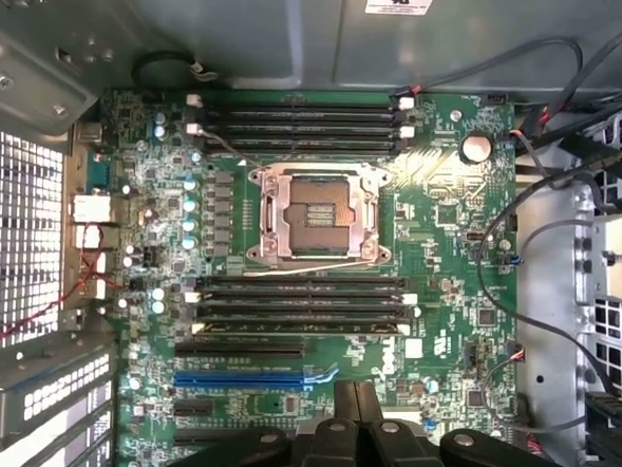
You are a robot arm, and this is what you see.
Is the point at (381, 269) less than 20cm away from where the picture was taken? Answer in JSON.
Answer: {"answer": false}
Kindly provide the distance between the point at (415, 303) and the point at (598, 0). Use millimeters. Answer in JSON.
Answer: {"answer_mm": 191}
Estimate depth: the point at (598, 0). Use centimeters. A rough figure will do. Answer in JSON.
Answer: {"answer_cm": 19}
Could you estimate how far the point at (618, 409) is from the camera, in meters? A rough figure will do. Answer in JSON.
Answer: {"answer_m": 0.24}
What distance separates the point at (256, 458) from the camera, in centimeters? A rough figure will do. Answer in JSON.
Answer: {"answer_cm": 9}
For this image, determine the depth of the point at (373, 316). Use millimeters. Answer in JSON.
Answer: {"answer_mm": 294}
